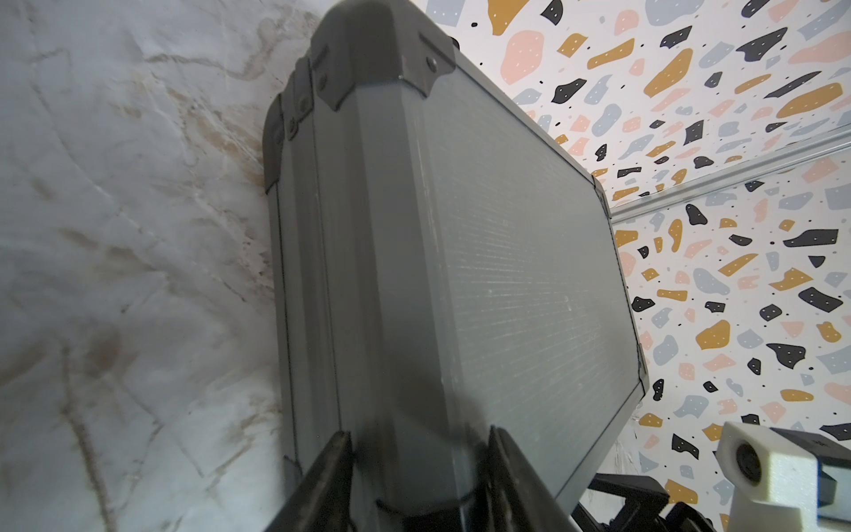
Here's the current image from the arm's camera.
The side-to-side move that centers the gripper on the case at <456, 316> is 1 cm right.
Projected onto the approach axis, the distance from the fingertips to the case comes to 1 cm.
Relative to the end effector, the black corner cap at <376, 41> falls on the left.
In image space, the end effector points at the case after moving up.
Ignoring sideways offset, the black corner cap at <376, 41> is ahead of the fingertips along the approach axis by 6 cm.
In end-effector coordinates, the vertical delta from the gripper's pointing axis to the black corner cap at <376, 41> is 11 cm up.
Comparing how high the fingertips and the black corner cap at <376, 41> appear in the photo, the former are lower.
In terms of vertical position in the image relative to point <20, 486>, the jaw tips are further up.
